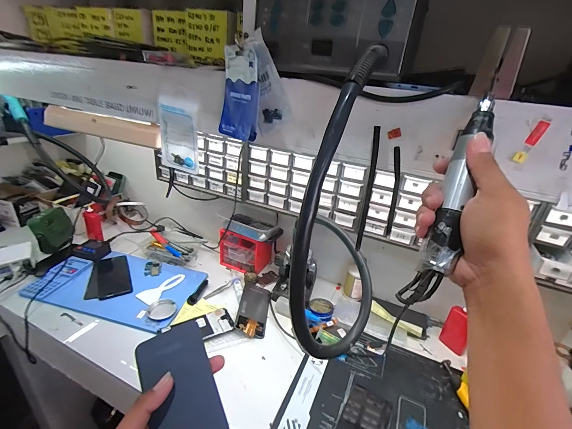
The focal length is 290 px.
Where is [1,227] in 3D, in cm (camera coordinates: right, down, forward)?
(-85.8, 3.9, 88.5)

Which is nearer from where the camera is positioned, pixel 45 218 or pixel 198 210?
pixel 45 218

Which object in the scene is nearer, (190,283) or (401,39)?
(401,39)

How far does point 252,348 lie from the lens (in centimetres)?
62.8

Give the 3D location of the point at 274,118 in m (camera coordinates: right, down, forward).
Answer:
(-0.016, -0.134, 0.409)

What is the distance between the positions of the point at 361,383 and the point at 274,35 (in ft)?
2.018

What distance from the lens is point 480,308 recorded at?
10.15 inches

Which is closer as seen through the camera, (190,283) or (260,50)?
(260,50)

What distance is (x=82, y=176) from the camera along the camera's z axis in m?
1.064

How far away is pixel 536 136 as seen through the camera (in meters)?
0.308

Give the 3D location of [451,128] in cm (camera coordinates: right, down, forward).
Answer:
(19.1, -9.9, 33.8)

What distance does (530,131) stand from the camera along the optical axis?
1.012 ft

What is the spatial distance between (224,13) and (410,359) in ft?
2.554

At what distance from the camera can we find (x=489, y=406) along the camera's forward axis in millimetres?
236

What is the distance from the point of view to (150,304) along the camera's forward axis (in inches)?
27.19

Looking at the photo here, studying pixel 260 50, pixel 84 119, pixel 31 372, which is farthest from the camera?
pixel 31 372

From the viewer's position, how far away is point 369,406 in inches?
31.67

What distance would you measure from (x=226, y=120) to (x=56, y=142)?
866mm

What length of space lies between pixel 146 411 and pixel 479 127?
1.404 feet

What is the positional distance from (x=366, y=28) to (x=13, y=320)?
0.908 metres

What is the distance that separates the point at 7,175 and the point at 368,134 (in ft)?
3.846

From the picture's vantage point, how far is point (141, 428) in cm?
27.6

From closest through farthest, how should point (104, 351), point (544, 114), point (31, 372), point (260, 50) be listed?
point (544, 114) < point (260, 50) < point (31, 372) < point (104, 351)
